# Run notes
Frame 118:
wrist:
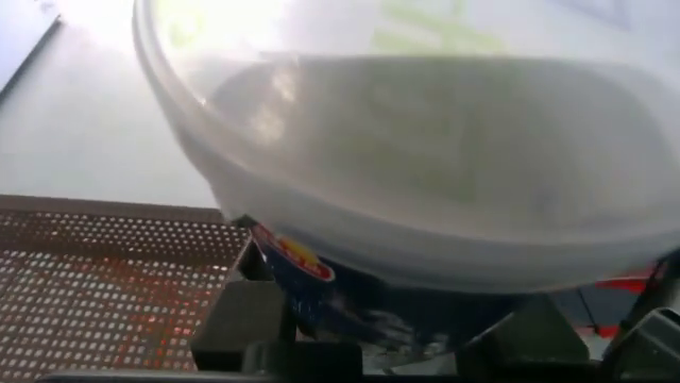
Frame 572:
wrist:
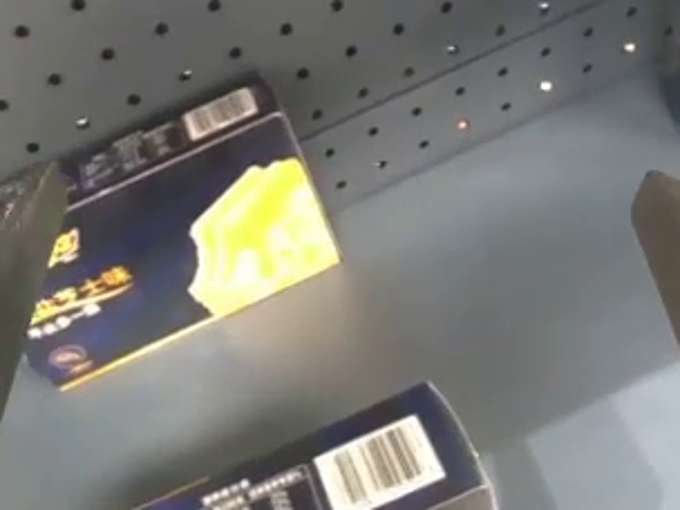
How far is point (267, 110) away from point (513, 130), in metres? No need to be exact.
about 0.16 m
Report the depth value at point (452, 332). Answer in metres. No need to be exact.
about 0.34 m
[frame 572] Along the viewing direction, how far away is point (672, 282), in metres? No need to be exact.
about 0.11 m
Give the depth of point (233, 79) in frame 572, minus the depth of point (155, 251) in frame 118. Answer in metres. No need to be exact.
-0.09 m
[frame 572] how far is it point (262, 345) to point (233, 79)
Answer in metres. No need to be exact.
about 0.13 m
